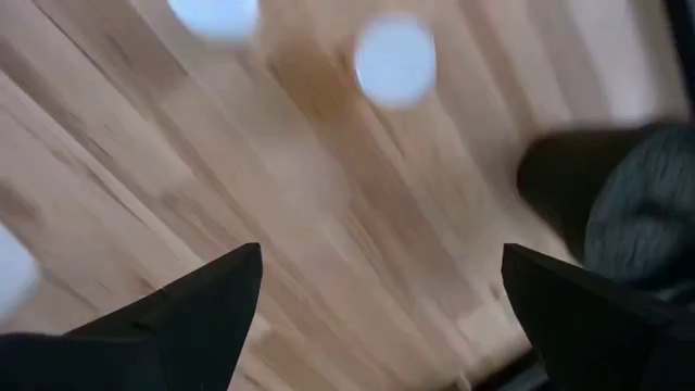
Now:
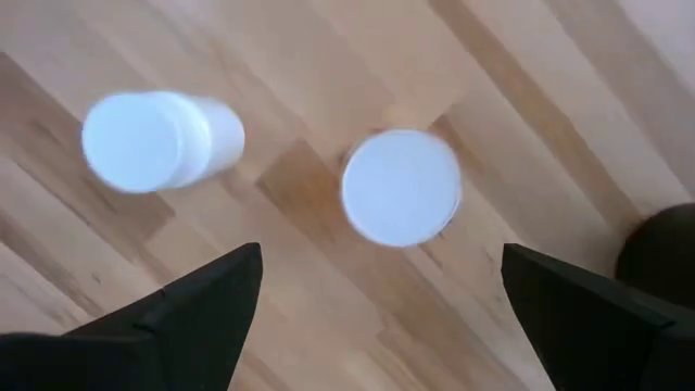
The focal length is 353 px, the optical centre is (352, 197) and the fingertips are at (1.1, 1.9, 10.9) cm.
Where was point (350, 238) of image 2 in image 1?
[336, 120]
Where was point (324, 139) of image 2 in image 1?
[327, 32]
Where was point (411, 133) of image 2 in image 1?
[407, 26]
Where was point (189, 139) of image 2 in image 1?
out of view
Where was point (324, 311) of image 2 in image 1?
[307, 179]
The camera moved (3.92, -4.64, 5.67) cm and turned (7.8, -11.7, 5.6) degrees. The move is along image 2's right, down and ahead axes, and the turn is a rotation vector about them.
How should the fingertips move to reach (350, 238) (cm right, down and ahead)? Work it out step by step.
Match in image 1: (336, 120)
Lens distortion: small
Without the rotation = (336, 120) rotated by (-7.8, 11.7, -5.6) degrees = (403, 167)
Parallax in y = 167 - 238 = -71 px
Pixels from centre = 167 - 197 = -30 px
Depth = (focal length * move down - pixels from centre * move ahead) / parallax = (353 * (-4.64) - (-30) * 5.67) / (-71) = (-1637.92 - (-170.1)) / (-71) = -1467.82 / (-71) = 20.7 cm
Right of the camera = (x - centre x) * depth / focal length = (350 - 352) * 20.7 / 353 = -0.1 cm
Down from the camera = (y - centre y) * depth / focal length = (238 - 197) * 20.7 / 353 = 2.4 cm
From the fingertips = (right, down, depth) - fingertips = (-0.1, 2.4, 20.7) - (1.1, 1.9, 10.9) = (-1.2, 0.5, 9.8) cm
Between the fingers? no
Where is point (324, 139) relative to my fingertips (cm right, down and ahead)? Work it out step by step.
Match in image 1: (327, 32)
Lens distortion: small
Without the rotation = (327, 32) rotated by (-7.8, 11.7, -5.6) degrees = (386, 87)
Parallax in x = 386 - 324 = 62 px
Pixels from centre = 386 - 352 = 34 px
Depth = (focal length * move right - pixels from centre * move ahead) / parallax = (353 * 3.92 - 34 * 5.67) / 62 = (1383.76 - 192.78) / 62 = 1190.98 / 62 = 19.2 cm
Right of the camera = (x - centre x) * depth / focal length = (324 - 352) * 19.2 / 353 = -1.5 cm
Down from the camera = (y - centre y) * depth / focal length = (139 - 197) * 19.2 / 353 = -3.2 cm
From the fingertips = (right, down, depth) - fingertips = (-1.5, -3.2, 19.2) - (1.1, 1.9, 10.9) = (-2.6, -5.1, 8.3) cm
Between the fingers? no
